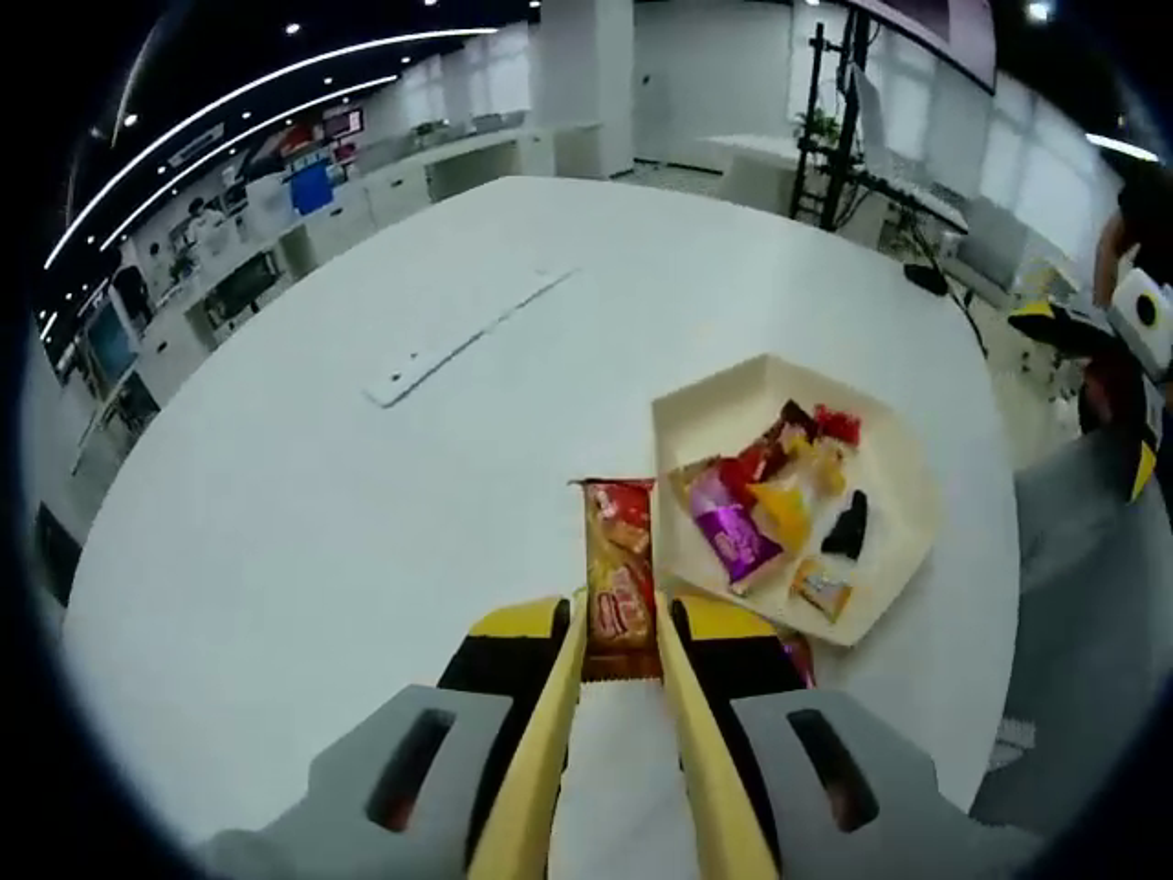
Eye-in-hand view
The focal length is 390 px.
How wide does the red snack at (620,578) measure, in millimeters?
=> 23 mm
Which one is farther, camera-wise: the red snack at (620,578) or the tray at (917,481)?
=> the tray
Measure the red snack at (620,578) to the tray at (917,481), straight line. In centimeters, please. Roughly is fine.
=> 23 cm
